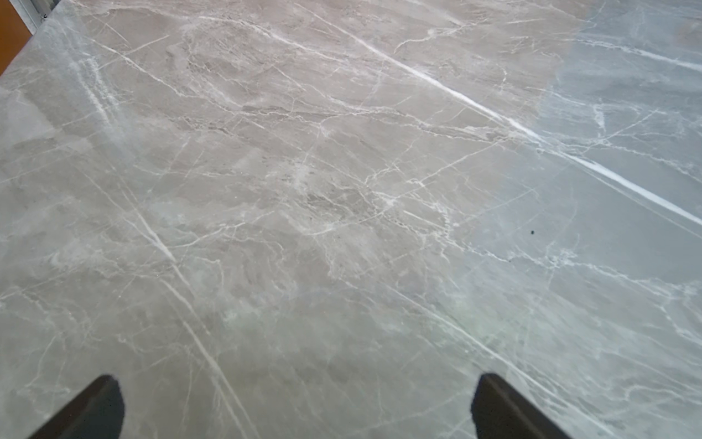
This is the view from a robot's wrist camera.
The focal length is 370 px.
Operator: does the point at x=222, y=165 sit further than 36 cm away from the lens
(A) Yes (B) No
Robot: B
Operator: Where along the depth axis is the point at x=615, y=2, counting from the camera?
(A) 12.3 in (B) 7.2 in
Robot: A
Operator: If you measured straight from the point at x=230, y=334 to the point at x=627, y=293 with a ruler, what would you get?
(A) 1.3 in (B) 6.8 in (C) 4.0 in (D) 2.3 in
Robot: B
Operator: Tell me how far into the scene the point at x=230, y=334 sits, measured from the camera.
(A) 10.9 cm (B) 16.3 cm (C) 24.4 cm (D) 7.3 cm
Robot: B
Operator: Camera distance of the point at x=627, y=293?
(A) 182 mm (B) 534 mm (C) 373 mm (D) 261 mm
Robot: A
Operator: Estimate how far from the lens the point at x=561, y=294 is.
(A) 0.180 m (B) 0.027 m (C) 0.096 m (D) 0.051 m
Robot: A
